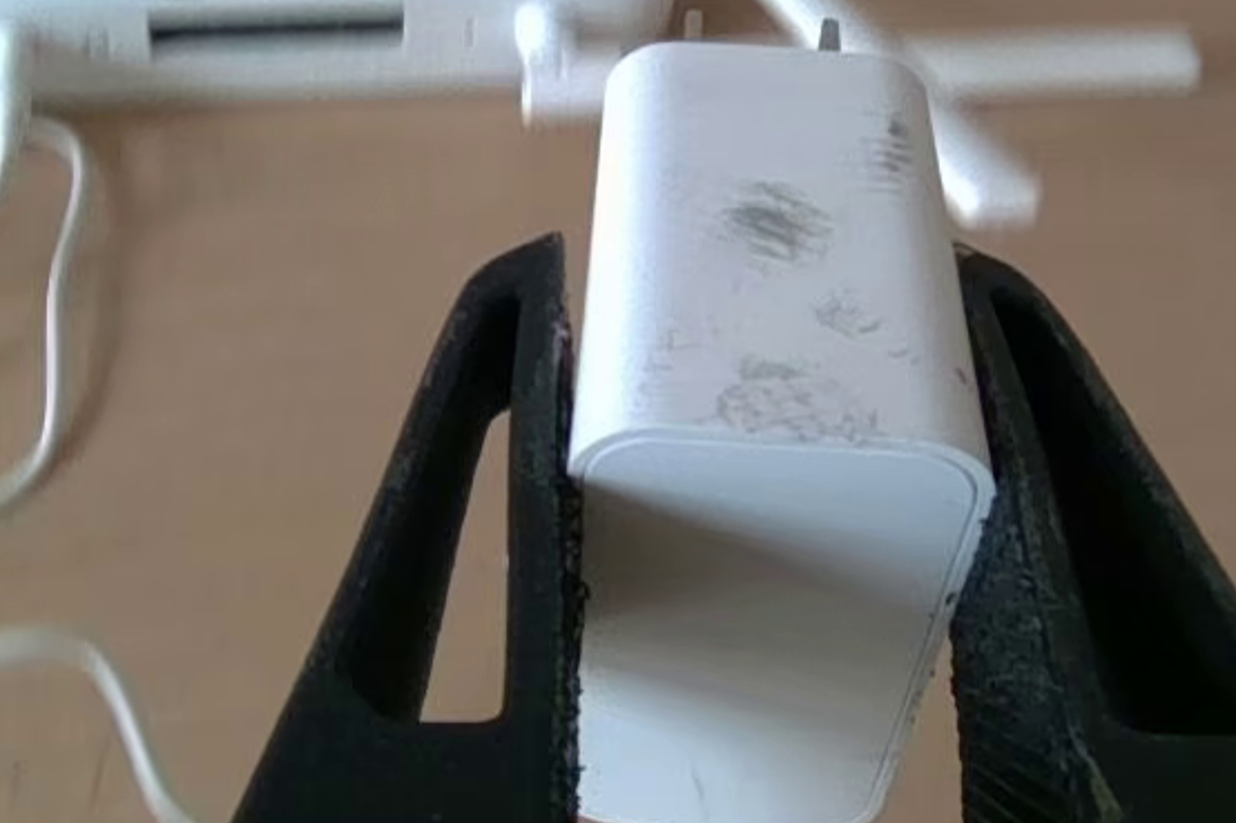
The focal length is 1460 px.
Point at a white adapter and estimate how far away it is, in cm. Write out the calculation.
Position in the image: (784, 473)
Edge pixels: (574, 429), (986, 455)
Size in the image = sqrt((986 - 574)**2 + (455 - 429)**2) = 413 px
Physical size ~ 2.6 cm
Distance = focal length * physical size / size in the image = 1460 * 2.6 / 413 = 9.2 cm
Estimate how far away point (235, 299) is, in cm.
32.8
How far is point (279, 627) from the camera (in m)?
0.29
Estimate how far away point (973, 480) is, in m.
0.09
